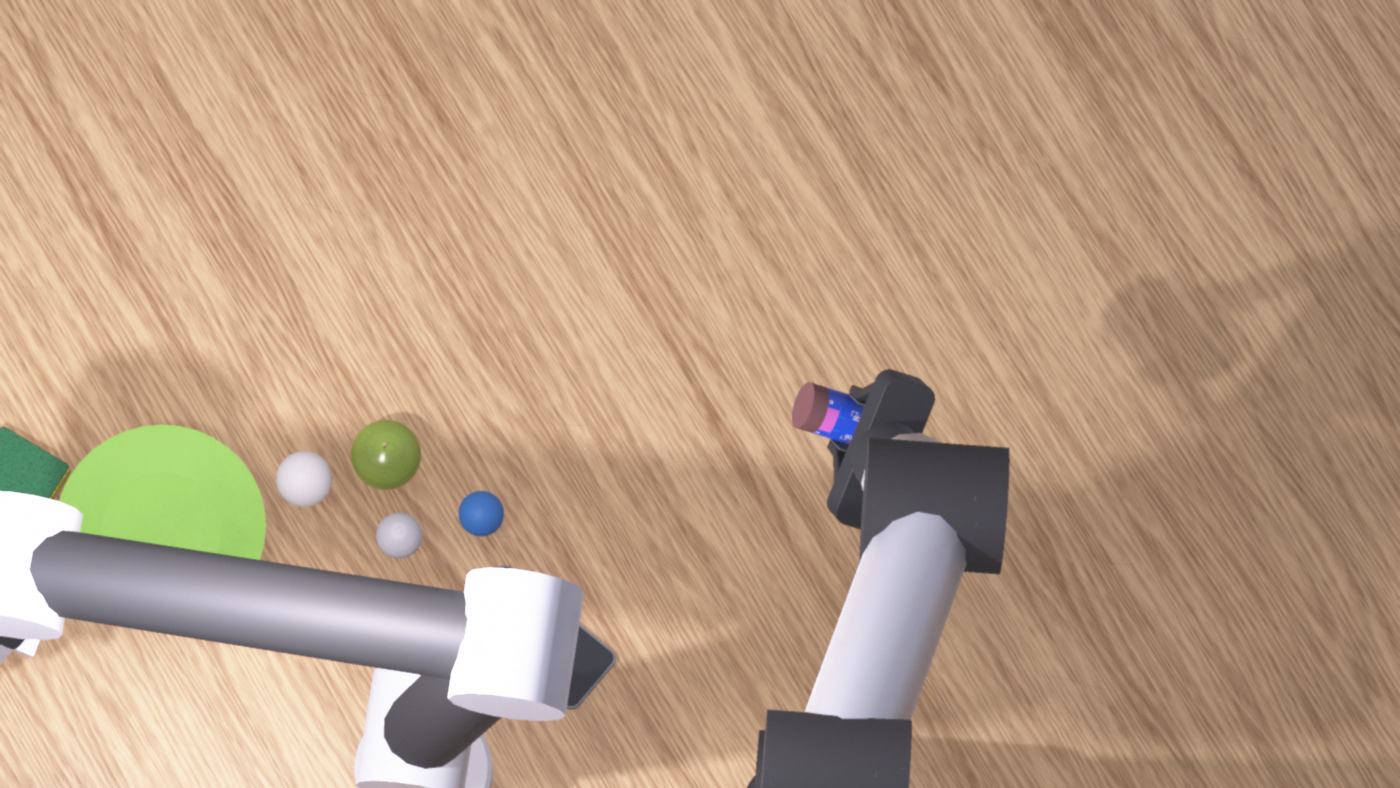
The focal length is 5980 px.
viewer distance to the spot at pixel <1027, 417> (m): 5.6
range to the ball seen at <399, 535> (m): 5.5
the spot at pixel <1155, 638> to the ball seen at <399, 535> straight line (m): 0.7
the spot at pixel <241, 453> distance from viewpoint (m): 5.6
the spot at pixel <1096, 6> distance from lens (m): 5.7
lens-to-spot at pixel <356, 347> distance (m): 5.6
